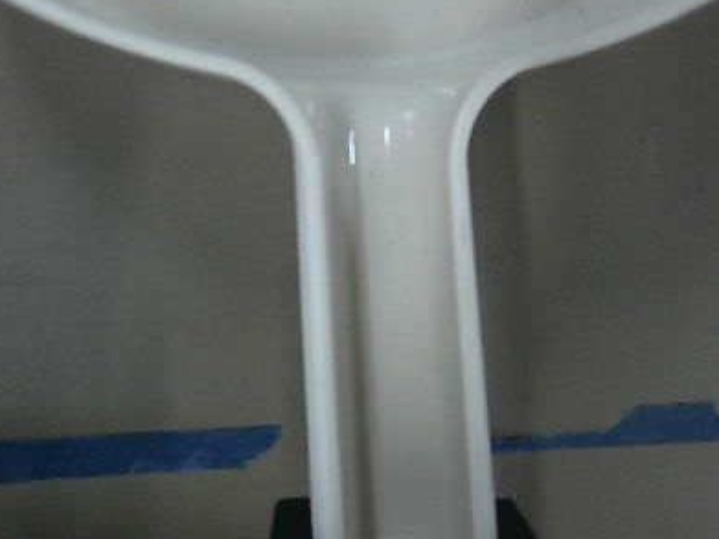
Depth of the surface at (109, 306) from the viewer in millimetres? Roughly is fine.
=> 204mm
Tell me the distance from the viewpoint to the surface at (622, 144). Use millimetres. Roughly is fine.
=> 216mm
distance camera the surface at (107, 100)
Use millimetres. Roughly is fine.
=> 202mm
Tell me the distance between the surface at (622, 144) and the surface at (615, 11). Use millimetres. Roughly is fine.
=> 46mm
Can you measure the surface at (148, 440) to the surface at (394, 177) in millimetres? Roughly is fine.
=> 100mm
Please report how much more distance separates the camera from the surface at (148, 440) than from the surface at (394, 177). Use millimetres. Roughly is fine.
=> 58mm
